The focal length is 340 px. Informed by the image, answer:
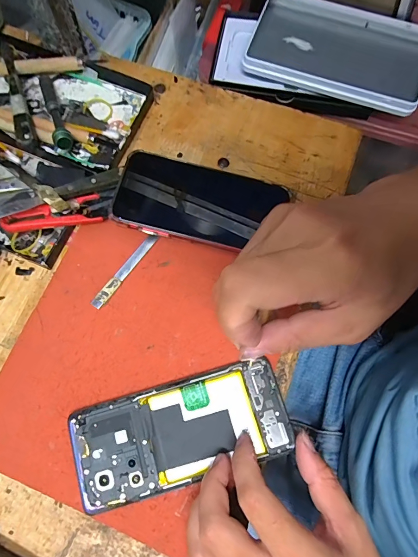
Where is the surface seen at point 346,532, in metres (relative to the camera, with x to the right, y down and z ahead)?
(0.087, 0.163, 0.208)

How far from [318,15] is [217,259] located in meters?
0.31

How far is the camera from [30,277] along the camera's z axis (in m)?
0.29

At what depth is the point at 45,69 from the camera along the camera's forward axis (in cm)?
34.1

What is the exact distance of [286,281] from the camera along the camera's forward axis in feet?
0.48

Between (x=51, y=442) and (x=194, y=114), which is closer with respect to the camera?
(x=51, y=442)

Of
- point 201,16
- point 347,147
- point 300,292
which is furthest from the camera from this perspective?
point 201,16

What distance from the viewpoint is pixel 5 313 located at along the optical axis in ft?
0.92

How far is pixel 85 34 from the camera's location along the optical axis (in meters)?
0.50

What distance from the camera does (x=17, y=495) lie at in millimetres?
236

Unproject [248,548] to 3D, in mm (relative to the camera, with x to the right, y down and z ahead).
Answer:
(23, 159, 188)

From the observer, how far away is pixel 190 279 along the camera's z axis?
28.9cm

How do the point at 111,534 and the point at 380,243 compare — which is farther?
the point at 111,534

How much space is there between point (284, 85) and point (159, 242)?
0.734 ft

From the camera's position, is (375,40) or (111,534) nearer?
(111,534)

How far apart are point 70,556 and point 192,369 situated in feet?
0.52

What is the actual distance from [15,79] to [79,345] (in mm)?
257

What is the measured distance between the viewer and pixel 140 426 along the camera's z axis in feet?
0.81

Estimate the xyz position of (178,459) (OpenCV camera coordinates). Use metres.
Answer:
(-0.022, 0.135, 0.240)

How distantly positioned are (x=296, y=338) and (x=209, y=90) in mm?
286

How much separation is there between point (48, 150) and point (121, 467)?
0.29m

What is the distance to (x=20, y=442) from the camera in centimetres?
24.4

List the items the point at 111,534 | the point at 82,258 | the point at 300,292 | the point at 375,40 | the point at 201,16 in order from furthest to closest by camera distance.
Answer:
1. the point at 201,16
2. the point at 375,40
3. the point at 82,258
4. the point at 111,534
5. the point at 300,292
